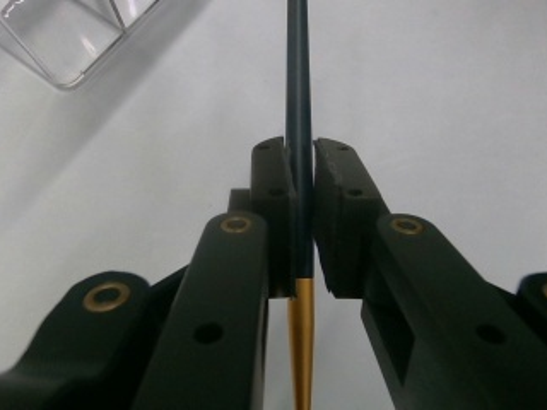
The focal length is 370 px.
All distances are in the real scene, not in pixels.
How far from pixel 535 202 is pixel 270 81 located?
0.488ft

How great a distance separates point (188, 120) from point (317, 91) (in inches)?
2.64

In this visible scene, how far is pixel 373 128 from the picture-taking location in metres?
0.19

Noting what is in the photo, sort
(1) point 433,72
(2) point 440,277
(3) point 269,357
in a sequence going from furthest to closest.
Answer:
(1) point 433,72, (3) point 269,357, (2) point 440,277

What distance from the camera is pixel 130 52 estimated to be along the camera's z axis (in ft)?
0.62

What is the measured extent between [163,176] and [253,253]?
0.381 feet

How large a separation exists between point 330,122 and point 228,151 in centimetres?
5.4

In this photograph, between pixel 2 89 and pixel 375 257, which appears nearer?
pixel 375 257

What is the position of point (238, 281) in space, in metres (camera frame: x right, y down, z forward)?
(-0.006, 0.013, 0.065)

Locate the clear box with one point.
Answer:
(62, 35)

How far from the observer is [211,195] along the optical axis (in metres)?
0.17

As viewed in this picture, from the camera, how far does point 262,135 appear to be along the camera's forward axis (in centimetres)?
18.4

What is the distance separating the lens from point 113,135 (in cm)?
17.8

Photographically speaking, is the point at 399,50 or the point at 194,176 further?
the point at 399,50

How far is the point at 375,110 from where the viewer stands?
19.2 cm

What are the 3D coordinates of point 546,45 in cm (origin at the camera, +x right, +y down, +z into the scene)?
(15.8, -9.3, 21.1)

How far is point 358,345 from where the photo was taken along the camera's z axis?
16.1cm

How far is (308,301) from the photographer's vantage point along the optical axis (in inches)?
3.79
